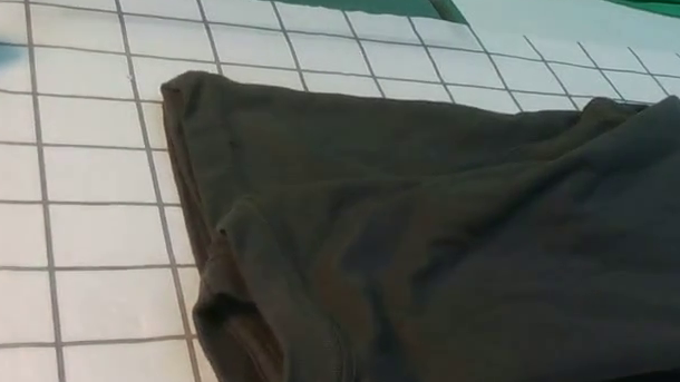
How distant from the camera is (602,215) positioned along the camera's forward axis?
0.48 metres

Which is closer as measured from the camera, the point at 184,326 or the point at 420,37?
the point at 184,326

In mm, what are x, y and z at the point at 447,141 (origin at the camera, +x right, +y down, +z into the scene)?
(58, -26, 543)

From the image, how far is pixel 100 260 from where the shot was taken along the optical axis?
17.07 inches

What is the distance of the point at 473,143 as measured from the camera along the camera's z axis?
0.55 meters

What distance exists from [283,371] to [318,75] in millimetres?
239

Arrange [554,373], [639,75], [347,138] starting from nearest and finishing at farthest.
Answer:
[554,373] → [347,138] → [639,75]

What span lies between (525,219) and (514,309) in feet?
0.18

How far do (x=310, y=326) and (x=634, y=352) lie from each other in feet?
0.45

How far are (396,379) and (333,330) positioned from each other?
0.096 feet

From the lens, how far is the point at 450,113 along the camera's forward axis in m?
0.56

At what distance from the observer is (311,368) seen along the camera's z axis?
362 millimetres

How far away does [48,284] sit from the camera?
0.42 meters

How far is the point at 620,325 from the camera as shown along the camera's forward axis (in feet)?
1.39

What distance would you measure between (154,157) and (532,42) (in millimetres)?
305

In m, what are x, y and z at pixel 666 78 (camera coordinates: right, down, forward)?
(0.235, -0.081, 0.705)

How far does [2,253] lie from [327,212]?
12.8cm

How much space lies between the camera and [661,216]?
504 millimetres

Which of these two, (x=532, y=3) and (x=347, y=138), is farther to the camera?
(x=532, y=3)

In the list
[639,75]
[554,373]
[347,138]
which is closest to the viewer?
[554,373]

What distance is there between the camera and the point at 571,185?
48.4 cm

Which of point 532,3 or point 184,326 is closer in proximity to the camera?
point 184,326

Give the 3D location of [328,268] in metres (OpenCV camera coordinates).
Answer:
(-0.004, 0.031, 0.411)
